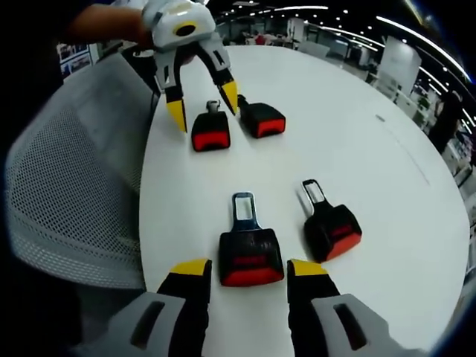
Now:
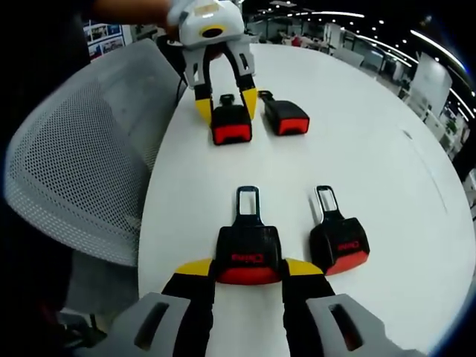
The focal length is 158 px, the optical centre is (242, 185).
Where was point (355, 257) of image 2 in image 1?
[350, 240]
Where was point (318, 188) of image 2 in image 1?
[304, 183]
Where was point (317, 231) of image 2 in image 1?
[311, 223]
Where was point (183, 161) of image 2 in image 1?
[167, 175]
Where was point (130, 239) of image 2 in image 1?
[128, 261]
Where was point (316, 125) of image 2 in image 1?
[291, 123]
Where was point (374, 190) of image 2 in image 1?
[355, 176]
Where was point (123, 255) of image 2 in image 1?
[125, 279]
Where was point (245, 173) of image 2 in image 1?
[230, 178]
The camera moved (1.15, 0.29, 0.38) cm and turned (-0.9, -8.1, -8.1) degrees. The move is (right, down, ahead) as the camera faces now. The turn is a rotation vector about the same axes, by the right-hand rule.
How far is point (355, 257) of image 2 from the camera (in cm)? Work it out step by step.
Match in image 1: (350, 240)
Lens distortion: too large to triangulate
Estimated depth ≈ 9.9 cm
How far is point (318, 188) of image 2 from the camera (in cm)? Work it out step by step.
Match in image 1: (304, 183)
Lens distortion: too large to triangulate
Estimated depth ≈ 16.0 cm
